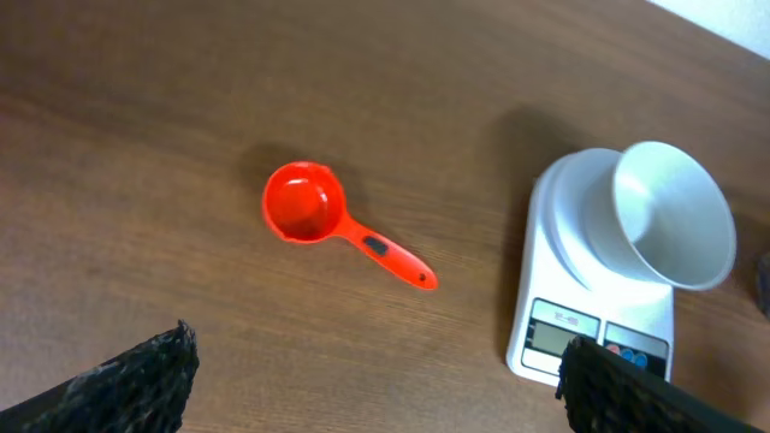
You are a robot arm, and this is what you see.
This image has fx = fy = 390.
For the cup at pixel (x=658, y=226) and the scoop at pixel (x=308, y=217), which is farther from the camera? Farther: the cup
